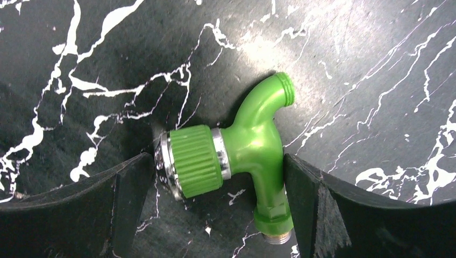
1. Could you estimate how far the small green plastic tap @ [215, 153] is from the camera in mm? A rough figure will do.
121
